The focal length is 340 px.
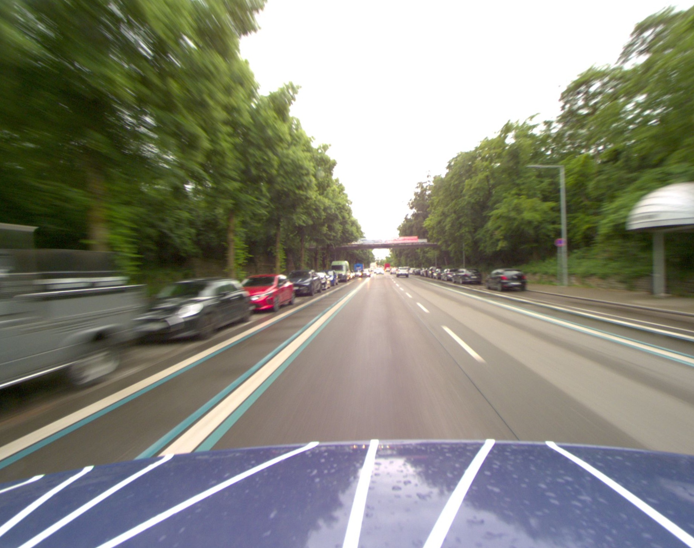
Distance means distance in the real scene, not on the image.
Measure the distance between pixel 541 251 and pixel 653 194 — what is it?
1955 cm

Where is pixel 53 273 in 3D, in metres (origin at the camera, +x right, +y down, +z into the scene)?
(-3.76, -0.01, 4.78)

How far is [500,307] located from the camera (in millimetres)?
13680

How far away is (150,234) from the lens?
697 inches

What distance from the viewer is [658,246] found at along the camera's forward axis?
47.6 feet

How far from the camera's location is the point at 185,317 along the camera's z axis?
309 inches

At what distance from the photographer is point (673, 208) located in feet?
36.3

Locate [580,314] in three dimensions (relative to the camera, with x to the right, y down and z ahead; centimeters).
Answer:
(821, 141, 1135)

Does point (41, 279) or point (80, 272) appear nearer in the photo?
point (41, 279)

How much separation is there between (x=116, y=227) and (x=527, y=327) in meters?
11.6

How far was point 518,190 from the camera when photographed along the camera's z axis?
92.2 feet

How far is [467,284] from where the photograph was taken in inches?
1206

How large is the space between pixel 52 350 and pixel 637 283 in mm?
22372

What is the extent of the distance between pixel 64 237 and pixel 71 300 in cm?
1406

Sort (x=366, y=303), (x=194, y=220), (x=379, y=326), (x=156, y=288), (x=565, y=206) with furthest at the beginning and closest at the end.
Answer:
(x=565, y=206) > (x=194, y=220) > (x=156, y=288) > (x=366, y=303) > (x=379, y=326)

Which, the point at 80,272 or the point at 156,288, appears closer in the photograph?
the point at 80,272

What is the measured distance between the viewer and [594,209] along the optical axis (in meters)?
24.6

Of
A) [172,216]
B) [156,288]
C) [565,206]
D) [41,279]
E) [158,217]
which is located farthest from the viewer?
[565,206]

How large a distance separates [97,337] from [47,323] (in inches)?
30.0

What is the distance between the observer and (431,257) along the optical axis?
223 ft

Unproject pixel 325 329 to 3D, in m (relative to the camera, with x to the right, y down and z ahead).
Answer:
(-0.52, 1.51, 9.38)

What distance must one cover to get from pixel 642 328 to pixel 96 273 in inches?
478

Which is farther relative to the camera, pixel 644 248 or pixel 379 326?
pixel 644 248
